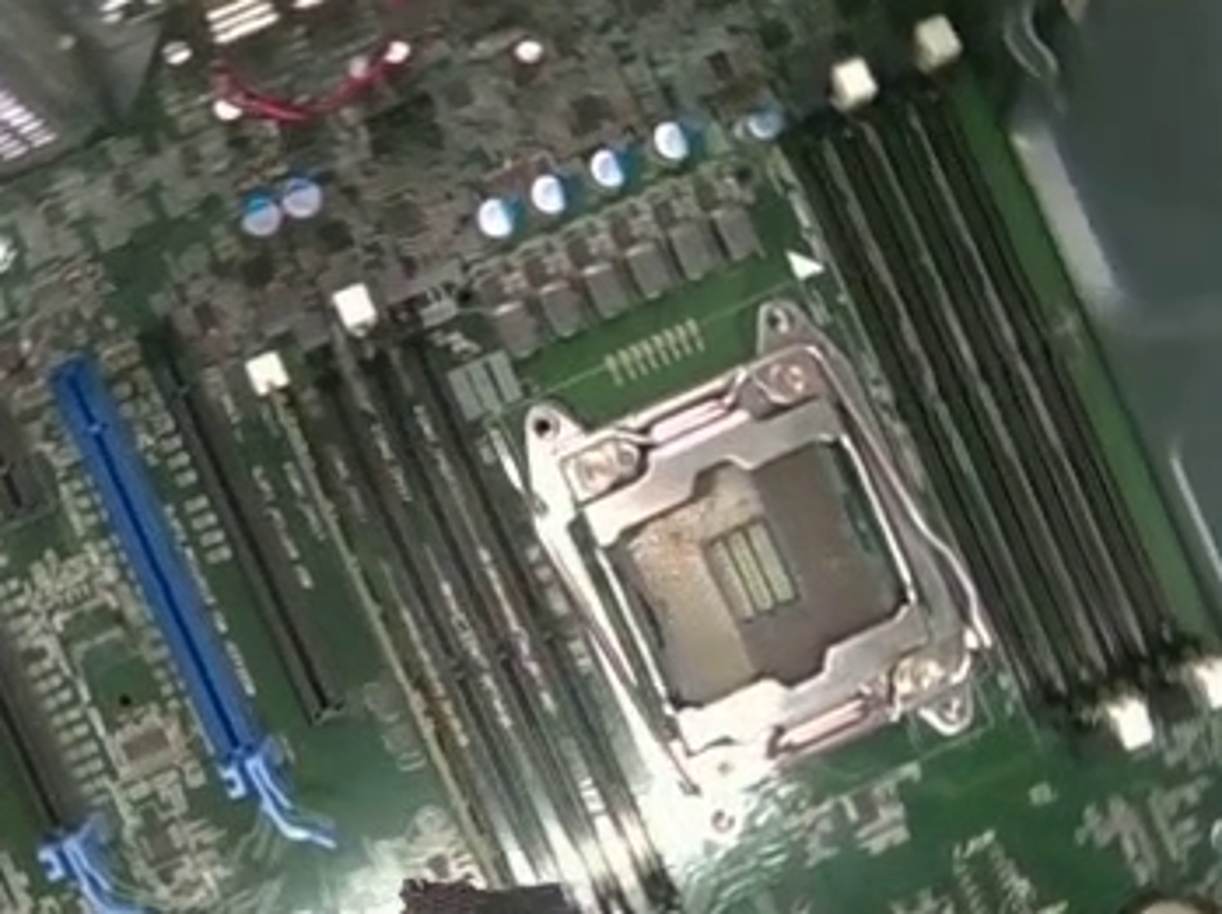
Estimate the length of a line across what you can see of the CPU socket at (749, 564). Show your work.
Physical size ~ 7.7 cm
Endpoints: (596, 641), (912, 483)
Size in pixels = sqrt((912 - 596)**2 + (641 - 483)**2) = 353 px
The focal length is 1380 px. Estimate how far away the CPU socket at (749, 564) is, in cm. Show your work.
Depth = focal length * physical size / size in pixels = 1380 * 7.7 / 353 = 30.1 cm
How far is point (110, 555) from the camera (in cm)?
29.8
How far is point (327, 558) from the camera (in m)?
0.30
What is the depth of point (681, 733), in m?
0.30
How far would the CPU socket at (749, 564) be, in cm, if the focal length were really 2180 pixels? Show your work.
Depth = focal length * physical size / size in pixels = 2180 * 7.7 / 353 = 47.6 cm
